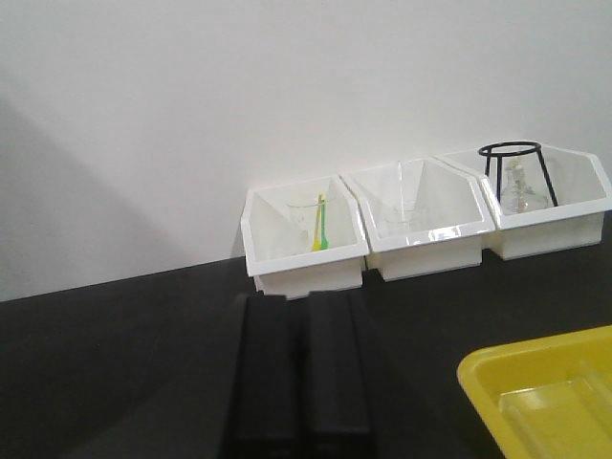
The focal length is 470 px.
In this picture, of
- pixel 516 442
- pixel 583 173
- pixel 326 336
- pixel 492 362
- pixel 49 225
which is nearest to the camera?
pixel 326 336

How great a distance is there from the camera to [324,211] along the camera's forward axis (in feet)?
2.219

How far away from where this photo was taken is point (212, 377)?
82mm

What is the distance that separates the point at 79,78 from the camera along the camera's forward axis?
727 millimetres

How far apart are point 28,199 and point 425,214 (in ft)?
2.103

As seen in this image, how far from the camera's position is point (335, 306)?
10.3 cm

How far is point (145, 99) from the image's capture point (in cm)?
74.0

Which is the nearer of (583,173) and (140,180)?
(583,173)

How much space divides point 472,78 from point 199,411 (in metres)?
0.788

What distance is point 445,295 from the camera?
1.822 ft

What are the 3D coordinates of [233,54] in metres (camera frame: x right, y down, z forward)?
(-0.096, -0.238, 0.730)

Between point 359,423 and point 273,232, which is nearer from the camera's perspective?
point 359,423

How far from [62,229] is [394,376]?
2.634ft

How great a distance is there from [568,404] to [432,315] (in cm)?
17.2

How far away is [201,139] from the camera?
0.760 metres

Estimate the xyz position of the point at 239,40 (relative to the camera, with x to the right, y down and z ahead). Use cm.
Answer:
(-8.6, -25.7, 72.5)

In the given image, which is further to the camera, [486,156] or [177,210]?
[177,210]

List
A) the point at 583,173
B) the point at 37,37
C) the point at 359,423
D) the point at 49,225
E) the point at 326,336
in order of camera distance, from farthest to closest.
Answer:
the point at 49,225
the point at 37,37
the point at 583,173
the point at 326,336
the point at 359,423

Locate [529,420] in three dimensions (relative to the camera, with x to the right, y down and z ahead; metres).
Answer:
(0.172, 0.156, 0.351)

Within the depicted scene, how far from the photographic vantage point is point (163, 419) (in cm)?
7.0

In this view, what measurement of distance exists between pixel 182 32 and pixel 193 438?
736mm

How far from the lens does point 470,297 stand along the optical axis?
1.772ft

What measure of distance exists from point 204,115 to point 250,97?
78 mm
